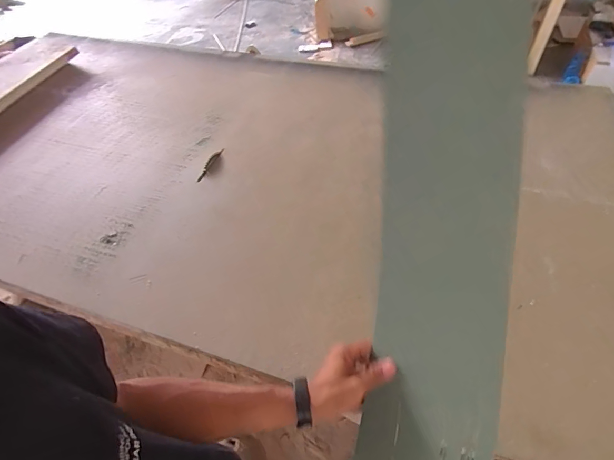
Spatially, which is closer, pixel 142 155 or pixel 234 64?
pixel 142 155

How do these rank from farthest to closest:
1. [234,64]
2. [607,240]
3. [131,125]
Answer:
[234,64]
[131,125]
[607,240]

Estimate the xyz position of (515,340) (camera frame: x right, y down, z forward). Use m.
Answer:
(0.387, 0.205, 0.686)

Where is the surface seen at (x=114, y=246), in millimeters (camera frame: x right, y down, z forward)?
(-477, 40, 914)

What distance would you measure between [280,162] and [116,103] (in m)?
0.68

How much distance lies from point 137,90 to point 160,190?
0.56m

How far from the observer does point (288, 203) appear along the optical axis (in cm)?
98.1

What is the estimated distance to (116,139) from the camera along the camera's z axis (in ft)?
3.91

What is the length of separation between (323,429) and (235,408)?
103.5 centimetres

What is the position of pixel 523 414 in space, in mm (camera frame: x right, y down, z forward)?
(354, 302, 605)

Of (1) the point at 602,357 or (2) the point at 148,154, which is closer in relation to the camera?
(1) the point at 602,357

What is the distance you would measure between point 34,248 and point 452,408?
992 millimetres

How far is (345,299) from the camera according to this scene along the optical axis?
0.79 meters

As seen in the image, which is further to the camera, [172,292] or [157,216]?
[157,216]

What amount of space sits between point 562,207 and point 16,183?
4.714ft

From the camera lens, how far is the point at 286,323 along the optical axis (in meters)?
0.78

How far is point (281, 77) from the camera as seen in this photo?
4.629 ft

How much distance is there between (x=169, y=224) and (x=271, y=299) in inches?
13.68

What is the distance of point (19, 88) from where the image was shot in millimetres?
1407

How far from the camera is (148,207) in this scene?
0.99 meters

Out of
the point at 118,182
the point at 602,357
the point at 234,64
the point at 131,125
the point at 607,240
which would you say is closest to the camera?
the point at 602,357

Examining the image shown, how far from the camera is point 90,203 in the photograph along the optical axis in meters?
1.01

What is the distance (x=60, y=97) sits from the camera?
141.3 cm
